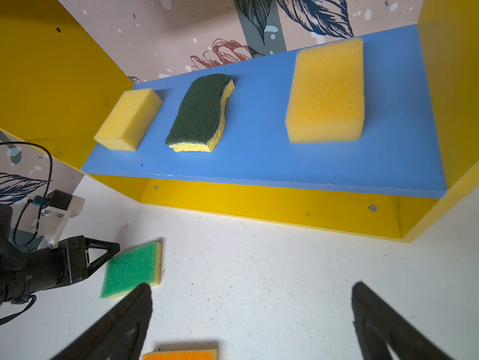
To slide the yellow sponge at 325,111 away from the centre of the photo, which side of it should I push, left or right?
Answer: Left
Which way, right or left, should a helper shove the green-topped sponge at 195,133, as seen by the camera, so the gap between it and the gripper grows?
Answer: Left
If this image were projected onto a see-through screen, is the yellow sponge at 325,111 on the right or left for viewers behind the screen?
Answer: Left
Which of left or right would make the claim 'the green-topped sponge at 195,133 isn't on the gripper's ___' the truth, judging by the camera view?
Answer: Right
